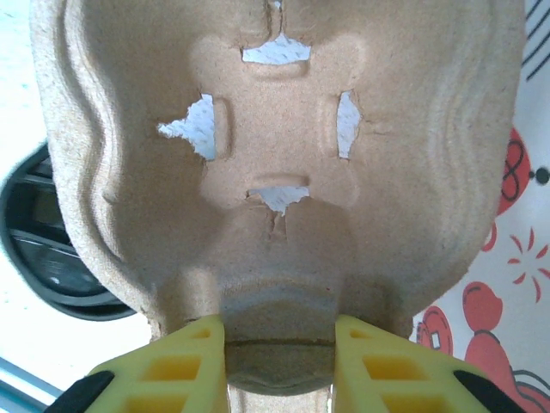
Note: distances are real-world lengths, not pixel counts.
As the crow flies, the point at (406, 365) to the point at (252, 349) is 37 millimeters.
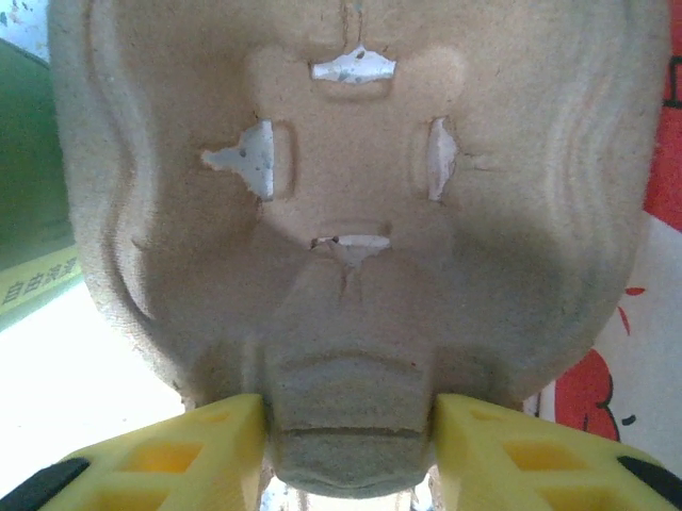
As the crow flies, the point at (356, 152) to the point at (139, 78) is 55 millimeters.
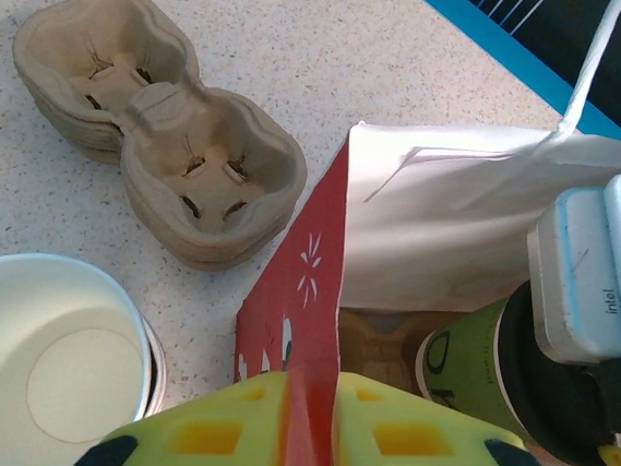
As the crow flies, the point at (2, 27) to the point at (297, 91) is 266 millimeters.
